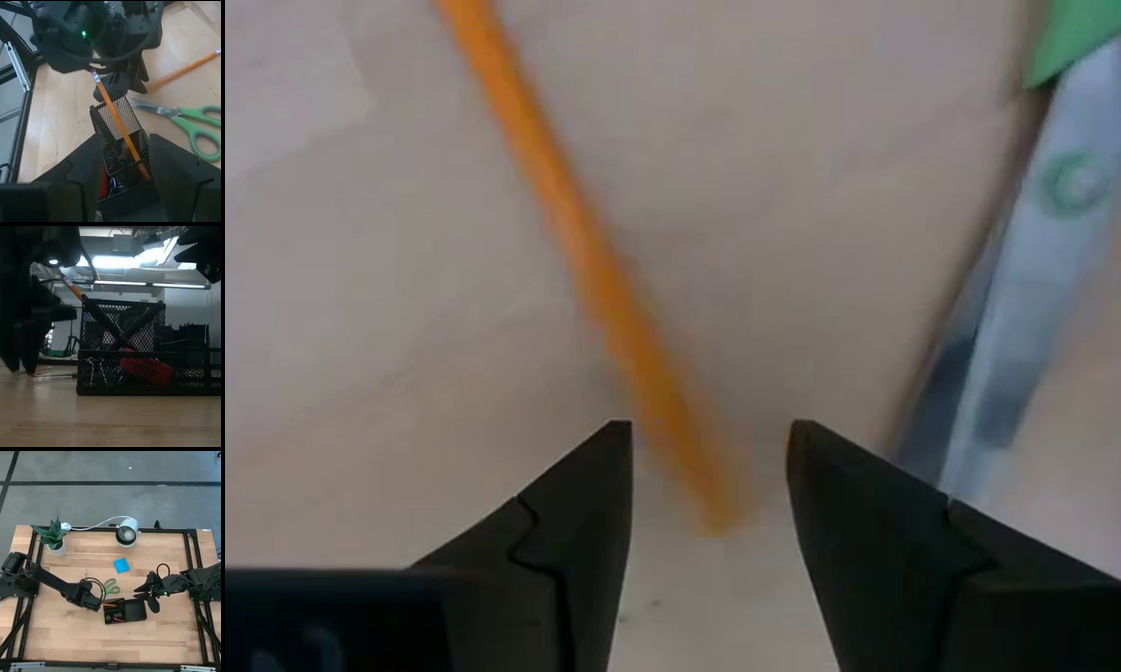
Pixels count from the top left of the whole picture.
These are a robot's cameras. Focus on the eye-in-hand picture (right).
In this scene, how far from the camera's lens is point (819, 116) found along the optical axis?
0.111 metres

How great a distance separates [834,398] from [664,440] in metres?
0.033

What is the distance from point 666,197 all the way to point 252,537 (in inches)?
4.13

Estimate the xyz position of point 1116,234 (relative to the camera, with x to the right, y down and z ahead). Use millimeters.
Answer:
(81, -19, 114)

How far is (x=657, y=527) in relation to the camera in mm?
116

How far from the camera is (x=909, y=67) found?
110 millimetres

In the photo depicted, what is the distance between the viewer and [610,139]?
0.360 feet

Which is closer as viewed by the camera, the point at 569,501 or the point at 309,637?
the point at 309,637

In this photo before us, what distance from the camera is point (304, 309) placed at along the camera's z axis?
0.110 m

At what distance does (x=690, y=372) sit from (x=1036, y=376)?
6.3 centimetres

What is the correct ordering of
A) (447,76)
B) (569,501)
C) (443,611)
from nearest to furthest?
(443,611) < (569,501) < (447,76)

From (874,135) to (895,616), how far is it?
8.1 centimetres

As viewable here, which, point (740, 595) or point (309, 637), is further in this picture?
point (740, 595)

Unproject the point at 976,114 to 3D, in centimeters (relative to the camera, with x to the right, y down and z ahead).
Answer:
(5.4, -4.0, 11.2)

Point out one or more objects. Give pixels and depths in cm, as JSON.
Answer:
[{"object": "orange pencil", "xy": [578, 243], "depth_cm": 11.1}, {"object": "green-handled scissors", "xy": [1025, 320], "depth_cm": 11.0}]

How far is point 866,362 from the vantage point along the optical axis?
0.115 m

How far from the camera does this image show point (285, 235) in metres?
0.109

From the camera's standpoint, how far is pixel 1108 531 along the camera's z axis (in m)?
0.119
